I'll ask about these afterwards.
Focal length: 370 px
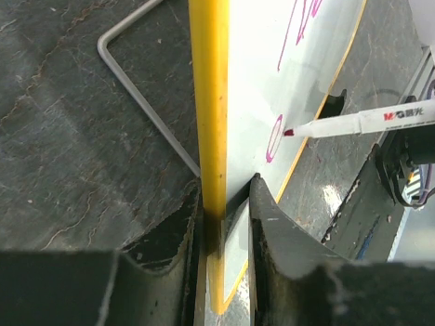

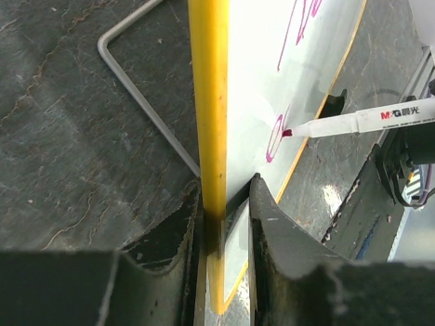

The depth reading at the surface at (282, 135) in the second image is 6.6 inches.
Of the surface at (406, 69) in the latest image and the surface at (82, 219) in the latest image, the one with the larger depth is the surface at (406, 69) in the latest image.
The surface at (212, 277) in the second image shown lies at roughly 6.0 inches from the camera.
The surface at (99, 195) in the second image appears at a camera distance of 7.4 inches.
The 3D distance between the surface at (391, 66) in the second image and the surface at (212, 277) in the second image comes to 19.1 inches.
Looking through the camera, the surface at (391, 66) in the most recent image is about 20.3 inches away.
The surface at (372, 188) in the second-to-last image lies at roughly 16.7 inches from the camera.
